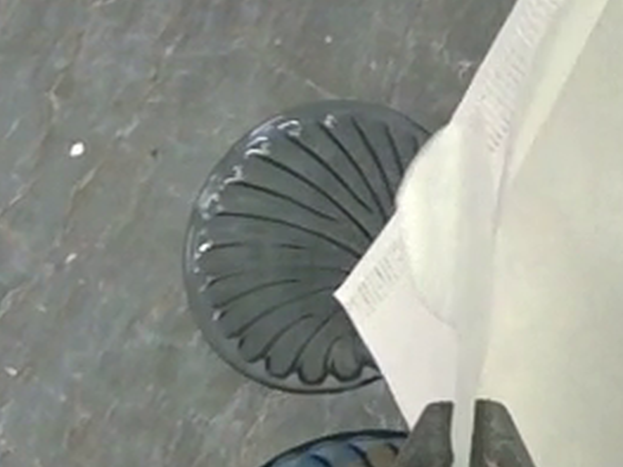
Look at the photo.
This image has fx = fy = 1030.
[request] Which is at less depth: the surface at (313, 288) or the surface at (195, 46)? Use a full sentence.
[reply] In the comparison between the surface at (313, 288) and the surface at (195, 46), the closer to the camera is the surface at (313, 288).
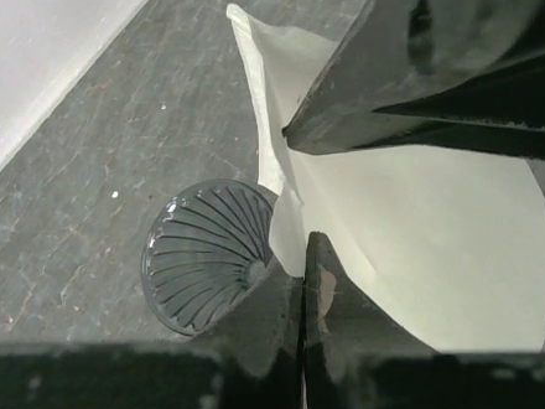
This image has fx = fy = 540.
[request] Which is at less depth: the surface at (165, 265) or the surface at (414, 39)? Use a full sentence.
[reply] In the comparison between the surface at (165, 265) and the surface at (414, 39), the closer to the camera is the surface at (414, 39).
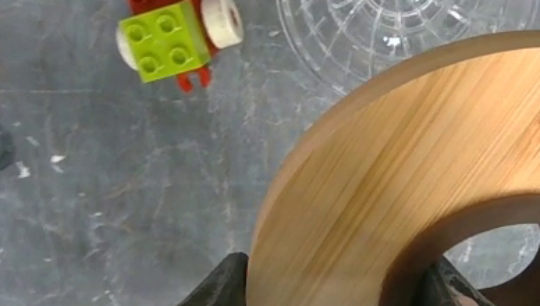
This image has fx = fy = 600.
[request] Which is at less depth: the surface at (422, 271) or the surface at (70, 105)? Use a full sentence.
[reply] In the comparison between the surface at (422, 271) and the surface at (70, 105), the closer to the camera is the surface at (422, 271).
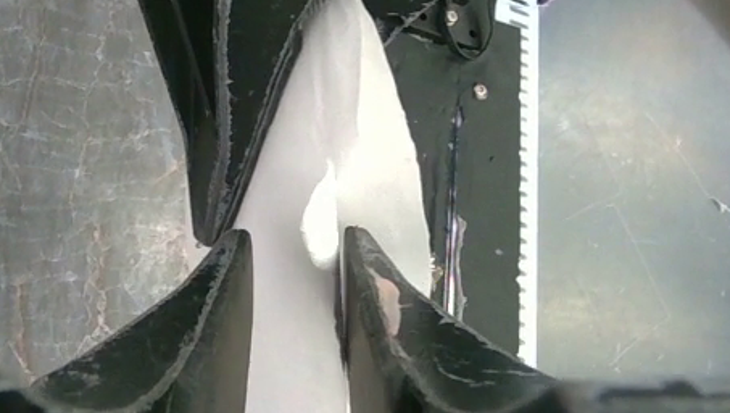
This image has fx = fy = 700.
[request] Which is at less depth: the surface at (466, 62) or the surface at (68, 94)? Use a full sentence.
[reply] In the comparison between the surface at (466, 62) and the surface at (68, 94), the closer to the camera is the surface at (68, 94).
